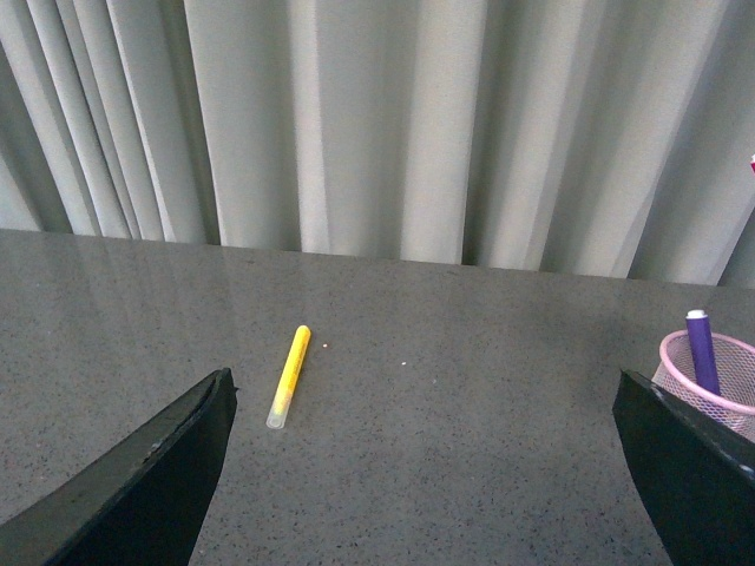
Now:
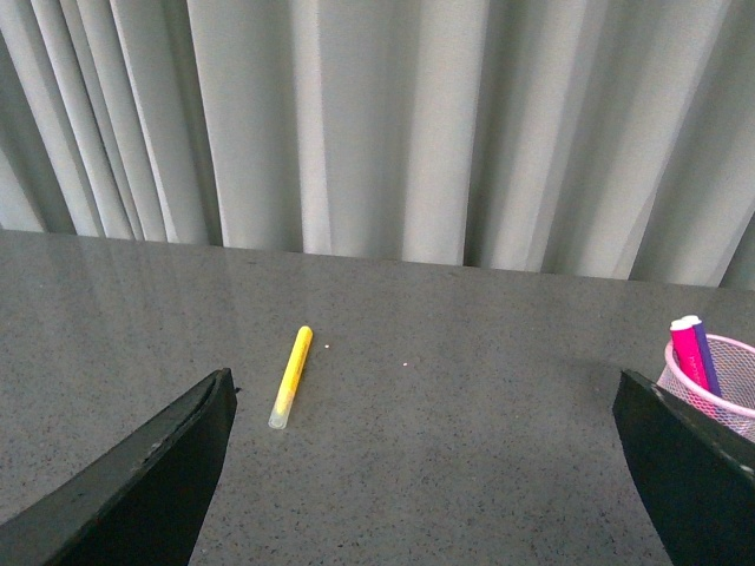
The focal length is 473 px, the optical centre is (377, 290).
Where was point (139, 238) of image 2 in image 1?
[136, 237]
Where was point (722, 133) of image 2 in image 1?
[721, 131]
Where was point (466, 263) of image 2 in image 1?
[464, 262]
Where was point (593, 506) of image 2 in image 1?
[593, 506]
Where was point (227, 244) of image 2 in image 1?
[224, 243]
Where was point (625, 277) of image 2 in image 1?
[624, 276]
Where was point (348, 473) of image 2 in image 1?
[346, 473]
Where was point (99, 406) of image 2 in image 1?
[96, 406]
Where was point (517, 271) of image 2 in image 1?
[515, 270]
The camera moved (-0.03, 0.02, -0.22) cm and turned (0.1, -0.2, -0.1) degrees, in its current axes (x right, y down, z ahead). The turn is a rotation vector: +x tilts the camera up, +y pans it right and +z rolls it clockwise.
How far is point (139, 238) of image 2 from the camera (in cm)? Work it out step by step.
Same point in image 1: (136, 237)
Lens distortion: small
Corrected for the turn = (136, 237) rotated by (-0.1, 0.2, 0.1) degrees = (138, 238)
Parallax in x = 138 - 139 = -1 px, too small to triangulate
Depth ~ 70.5 cm
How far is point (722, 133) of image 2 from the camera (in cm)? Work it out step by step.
Same point in image 1: (721, 131)
Lens distortion: small
Corrected for the turn = (721, 131) rotated by (-0.1, 0.2, 0.1) degrees = (724, 132)
Parallax in x = 724 - 722 = 2 px, too small to triangulate
Depth ~ 56.3 cm
